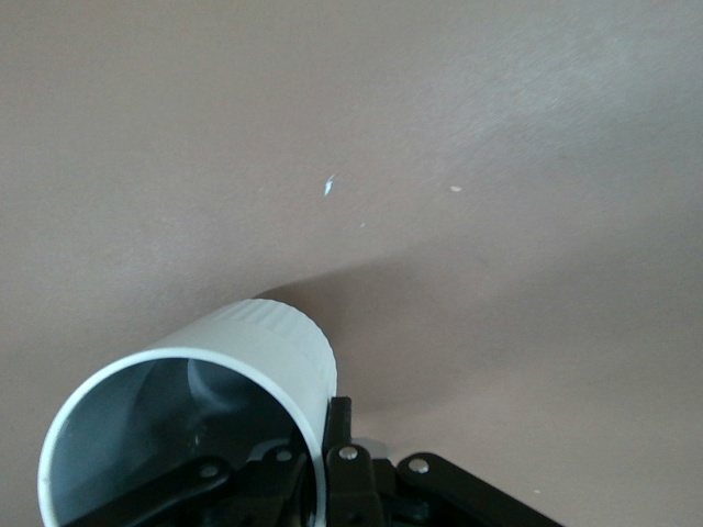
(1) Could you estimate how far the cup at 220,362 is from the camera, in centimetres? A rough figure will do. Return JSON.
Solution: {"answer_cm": 12}
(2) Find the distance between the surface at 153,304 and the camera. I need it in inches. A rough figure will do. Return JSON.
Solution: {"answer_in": 9}
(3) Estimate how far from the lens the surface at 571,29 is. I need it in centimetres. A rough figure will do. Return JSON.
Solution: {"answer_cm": 20}
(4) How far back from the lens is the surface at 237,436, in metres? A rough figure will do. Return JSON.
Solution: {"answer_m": 0.20}
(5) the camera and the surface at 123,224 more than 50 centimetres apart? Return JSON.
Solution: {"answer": false}
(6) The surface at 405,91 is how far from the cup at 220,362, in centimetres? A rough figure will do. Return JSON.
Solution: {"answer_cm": 15}
